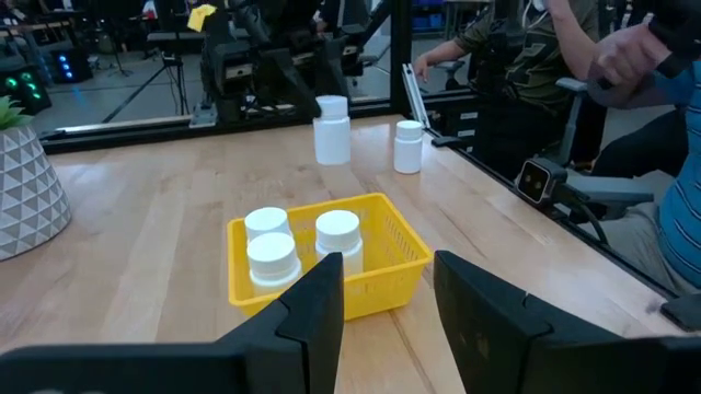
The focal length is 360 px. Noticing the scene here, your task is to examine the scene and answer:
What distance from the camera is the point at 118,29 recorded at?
336.4cm

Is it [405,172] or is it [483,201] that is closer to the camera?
[483,201]

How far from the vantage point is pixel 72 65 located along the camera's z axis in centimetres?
329.7

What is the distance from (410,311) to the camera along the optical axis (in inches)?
11.55

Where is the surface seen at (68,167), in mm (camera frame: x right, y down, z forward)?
(-461, -54, 568)

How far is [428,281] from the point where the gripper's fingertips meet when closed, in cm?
22.7

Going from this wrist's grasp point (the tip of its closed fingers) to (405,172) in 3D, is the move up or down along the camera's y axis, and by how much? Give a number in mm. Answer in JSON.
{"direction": "up", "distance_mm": 61}

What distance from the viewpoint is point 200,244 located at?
1.251 ft

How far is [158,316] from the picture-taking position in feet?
0.969

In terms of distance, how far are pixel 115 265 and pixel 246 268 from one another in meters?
0.170

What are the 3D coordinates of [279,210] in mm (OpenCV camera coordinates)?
(-62, 8, 300)

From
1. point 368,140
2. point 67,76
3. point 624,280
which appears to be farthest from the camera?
point 67,76

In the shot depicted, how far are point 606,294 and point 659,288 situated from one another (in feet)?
0.168

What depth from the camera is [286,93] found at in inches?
14.75

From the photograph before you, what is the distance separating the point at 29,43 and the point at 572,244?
4.350 m

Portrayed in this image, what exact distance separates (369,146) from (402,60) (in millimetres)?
239

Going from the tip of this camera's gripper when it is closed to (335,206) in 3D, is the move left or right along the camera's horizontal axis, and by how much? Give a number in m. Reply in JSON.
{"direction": "left", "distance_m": 0.027}

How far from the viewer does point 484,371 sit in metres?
0.074

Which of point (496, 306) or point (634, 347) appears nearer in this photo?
point (634, 347)

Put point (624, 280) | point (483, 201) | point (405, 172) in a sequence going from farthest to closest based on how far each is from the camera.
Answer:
point (405, 172)
point (483, 201)
point (624, 280)

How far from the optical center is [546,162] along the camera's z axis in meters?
0.419

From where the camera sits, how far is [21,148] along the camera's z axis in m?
0.357

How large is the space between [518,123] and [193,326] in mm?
1118

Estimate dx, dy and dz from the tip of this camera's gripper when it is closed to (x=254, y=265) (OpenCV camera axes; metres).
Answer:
(-0.080, 0.026, 0.141)

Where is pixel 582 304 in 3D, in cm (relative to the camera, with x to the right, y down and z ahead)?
(19.0, 8.6, 29.3)

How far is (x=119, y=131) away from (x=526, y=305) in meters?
0.781

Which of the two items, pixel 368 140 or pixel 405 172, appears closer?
pixel 405 172
